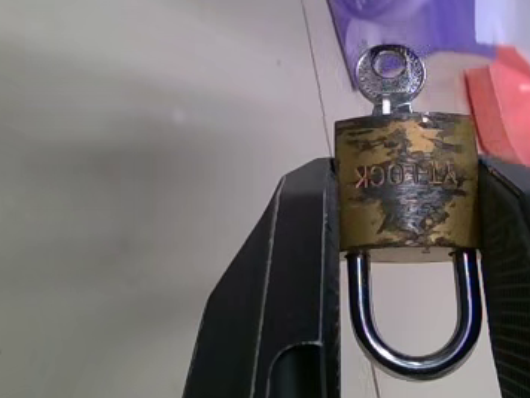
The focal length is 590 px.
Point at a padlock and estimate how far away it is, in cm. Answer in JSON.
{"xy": [405, 163], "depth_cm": 9.0}
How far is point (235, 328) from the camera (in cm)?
6.3
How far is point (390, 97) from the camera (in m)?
0.103
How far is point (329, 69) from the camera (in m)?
0.356
